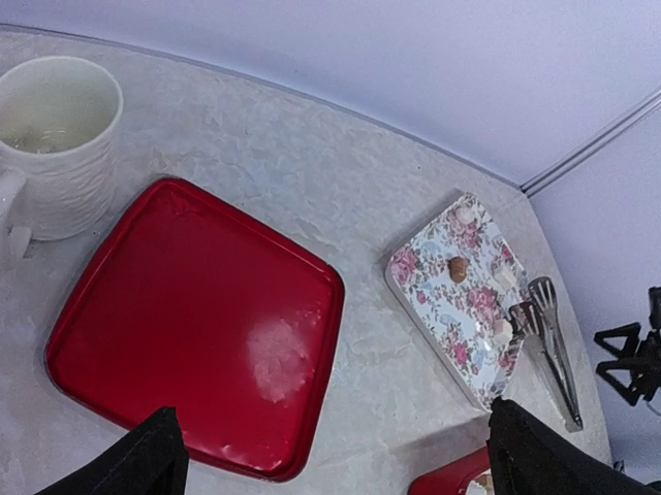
The red lid at x=196, y=310 sits 17.7 cm from the gripper's fingertips.
